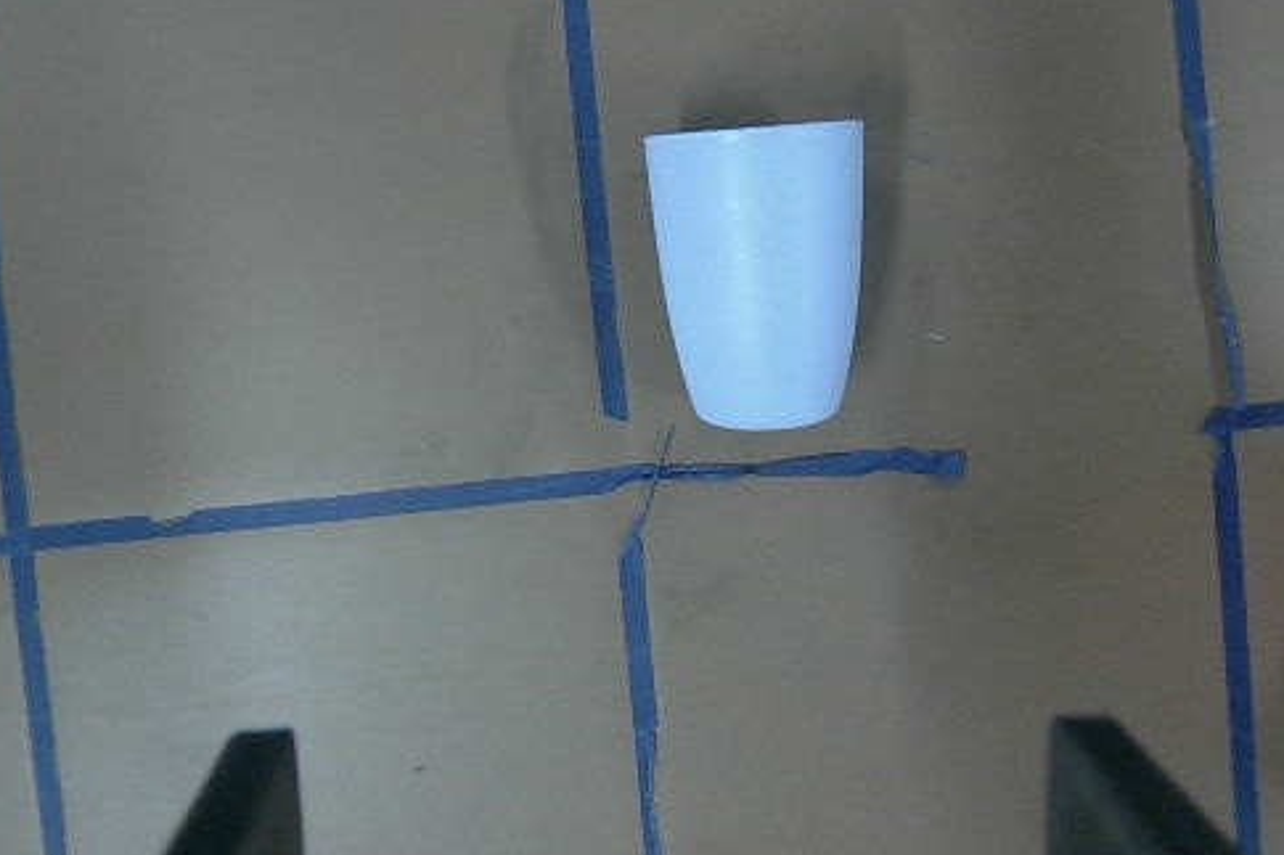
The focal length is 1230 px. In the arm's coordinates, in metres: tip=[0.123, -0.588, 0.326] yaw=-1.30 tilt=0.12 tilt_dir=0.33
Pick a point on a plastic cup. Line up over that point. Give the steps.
Plastic cup: at (755, 205)
Spot straight below the gripper: (619, 462)
Offset right in the picture: about 0.047 m
Offset up in the picture: about 0.095 m
Picture right, in the arm's axes = (cos(yaw), sin(yaw)) = (cos(-1.30), sin(-1.30)) = (0.267, -0.964)
Picture up, in the arm's axes = (-sin(yaw), cos(yaw)) = (0.964, 0.267)
Move = offset right * picture right + offset up * picture up = 0.047 * (0.267, -0.964) + 0.095 * (0.964, 0.267) = (0.104, -0.020) m
Target = tip + move = (0.123, -0.588) + (0.104, -0.020) = (0.227, -0.608) m
Distance to move = sqrt(0.104^2 + (-0.020)^2) = 0.106 m
Lined up already (within 0.02 m)? 0.106 >= 0.02, so no
